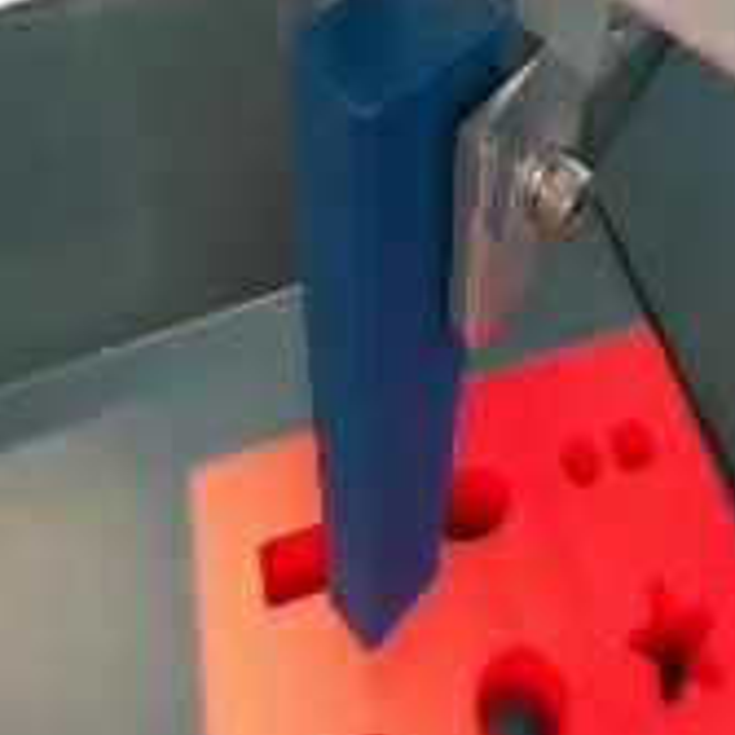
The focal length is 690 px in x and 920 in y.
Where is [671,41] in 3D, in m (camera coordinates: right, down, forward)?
(0.187, -0.151, 0.413)

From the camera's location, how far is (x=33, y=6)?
33.4 centimetres

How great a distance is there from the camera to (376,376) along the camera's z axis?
144mm

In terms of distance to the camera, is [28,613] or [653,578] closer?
[653,578]

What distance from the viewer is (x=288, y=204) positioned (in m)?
0.41

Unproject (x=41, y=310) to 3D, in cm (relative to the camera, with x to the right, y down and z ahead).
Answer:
(-18.5, -2.4, 40.1)

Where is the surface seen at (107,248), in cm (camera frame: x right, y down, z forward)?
(-14.5, -5.0, 39.4)

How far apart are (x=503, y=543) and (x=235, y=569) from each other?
4.58 inches

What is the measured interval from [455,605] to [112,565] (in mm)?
185

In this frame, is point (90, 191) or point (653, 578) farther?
point (90, 191)

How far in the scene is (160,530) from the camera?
36.7 centimetres

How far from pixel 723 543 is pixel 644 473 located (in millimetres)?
39

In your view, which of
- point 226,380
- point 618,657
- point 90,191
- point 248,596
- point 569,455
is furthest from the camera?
point 226,380

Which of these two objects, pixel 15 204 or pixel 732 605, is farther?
pixel 15 204

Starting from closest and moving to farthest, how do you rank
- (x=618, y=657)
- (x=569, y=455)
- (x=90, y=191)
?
(x=618, y=657), (x=569, y=455), (x=90, y=191)

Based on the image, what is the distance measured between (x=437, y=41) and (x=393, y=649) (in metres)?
0.21

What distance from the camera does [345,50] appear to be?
0.368 ft

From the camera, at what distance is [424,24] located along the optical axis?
115mm

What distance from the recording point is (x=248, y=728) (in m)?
0.27

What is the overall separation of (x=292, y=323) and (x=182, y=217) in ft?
0.25

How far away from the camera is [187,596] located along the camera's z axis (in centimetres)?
35.0

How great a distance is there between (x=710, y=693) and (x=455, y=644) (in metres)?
0.10

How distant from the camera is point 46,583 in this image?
14.15 inches
